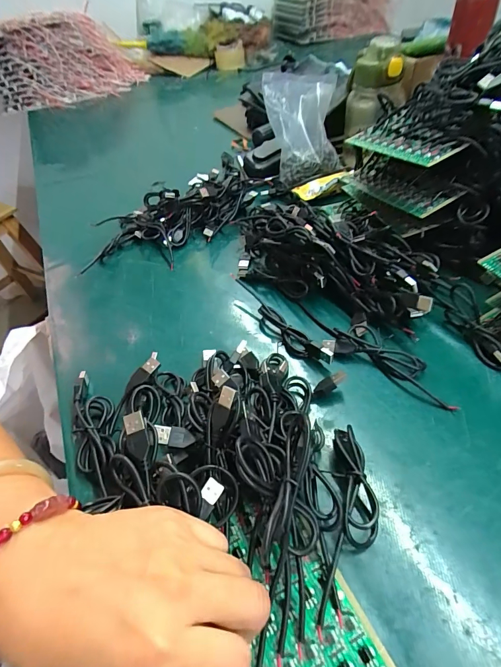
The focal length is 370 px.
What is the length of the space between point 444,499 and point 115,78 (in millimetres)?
1296

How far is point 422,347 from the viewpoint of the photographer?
1.133ft

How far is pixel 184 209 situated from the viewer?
52.3 cm

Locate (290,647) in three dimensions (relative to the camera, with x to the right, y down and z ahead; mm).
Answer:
(22, 173, 203)

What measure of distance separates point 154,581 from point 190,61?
1.431 meters

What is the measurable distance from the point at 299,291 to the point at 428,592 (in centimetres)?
27.9

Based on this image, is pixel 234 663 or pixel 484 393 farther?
pixel 484 393

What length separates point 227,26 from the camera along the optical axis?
1.157m

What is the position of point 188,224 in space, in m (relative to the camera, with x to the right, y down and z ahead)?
(-0.086, -0.151, 0.512)

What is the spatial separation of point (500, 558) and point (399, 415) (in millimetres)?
108

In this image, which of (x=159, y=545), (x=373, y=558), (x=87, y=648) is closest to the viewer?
(x=87, y=648)

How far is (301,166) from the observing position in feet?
1.889

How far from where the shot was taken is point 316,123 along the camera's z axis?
0.615 meters

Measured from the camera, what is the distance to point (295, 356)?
35.3 centimetres

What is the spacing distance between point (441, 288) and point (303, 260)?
0.501 feet

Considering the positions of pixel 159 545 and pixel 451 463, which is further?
pixel 451 463

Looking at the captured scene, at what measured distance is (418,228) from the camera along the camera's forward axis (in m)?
0.427

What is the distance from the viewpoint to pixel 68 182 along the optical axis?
45.72 inches

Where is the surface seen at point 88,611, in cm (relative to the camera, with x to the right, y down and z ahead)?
(-6.7, 11.6, 15.3)

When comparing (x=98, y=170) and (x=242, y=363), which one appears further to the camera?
(x=98, y=170)

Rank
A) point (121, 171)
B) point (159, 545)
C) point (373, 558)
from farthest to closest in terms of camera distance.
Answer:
point (121, 171) → point (373, 558) → point (159, 545)

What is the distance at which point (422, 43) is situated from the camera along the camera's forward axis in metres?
0.750

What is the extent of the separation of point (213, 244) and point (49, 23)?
0.930 metres
